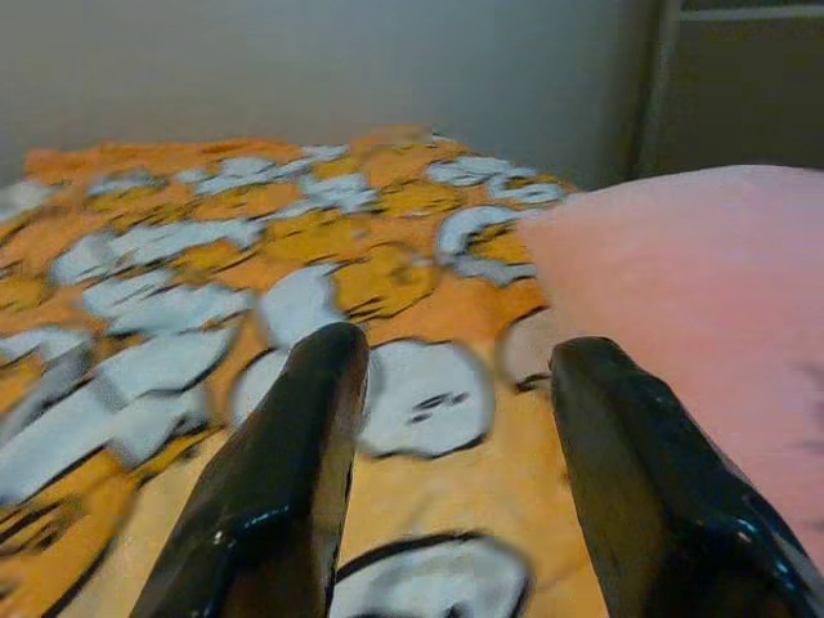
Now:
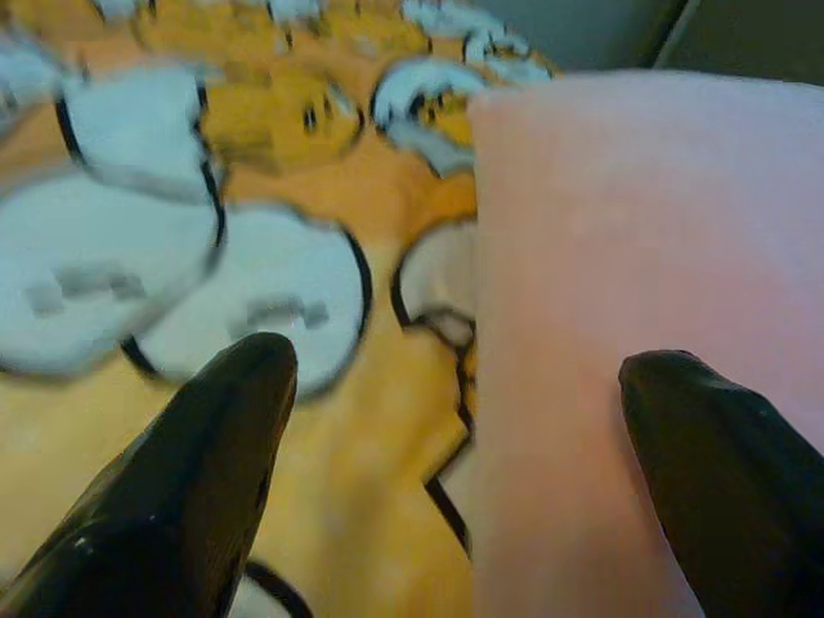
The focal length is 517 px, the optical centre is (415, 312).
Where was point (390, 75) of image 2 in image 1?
[440, 228]
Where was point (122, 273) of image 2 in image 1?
hidden
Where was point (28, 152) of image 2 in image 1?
[245, 349]
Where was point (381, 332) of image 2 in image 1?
[499, 399]
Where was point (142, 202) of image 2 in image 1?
hidden
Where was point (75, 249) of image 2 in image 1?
hidden
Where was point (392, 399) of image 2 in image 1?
[520, 436]
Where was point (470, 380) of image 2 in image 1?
hidden
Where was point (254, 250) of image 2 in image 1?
[399, 370]
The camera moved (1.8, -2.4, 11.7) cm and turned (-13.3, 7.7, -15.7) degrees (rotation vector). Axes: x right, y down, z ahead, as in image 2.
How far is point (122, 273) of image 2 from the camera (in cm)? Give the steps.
In image 1: hidden, so can't triangulate
Depth ≈ 21.6 cm
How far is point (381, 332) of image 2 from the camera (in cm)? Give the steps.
In image 1: (499, 399)
Lens distortion: small
With the camera's turn undone = (499, 399) rotated by (13.3, -7.7, 15.7) degrees = (419, 289)
Disparity in y = 289 - 332 = -43 px
Pixels from centre = 289 - 312 = -23 px
Depth = (focal length * move down - pixels from centre * move ahead) / disparity = (517 * (-2.4) - (-23) * 11.7) / (-43) = (-1240.8 - (-269.1)) / (-43) = -971.7 / (-43) = 22.6 cm
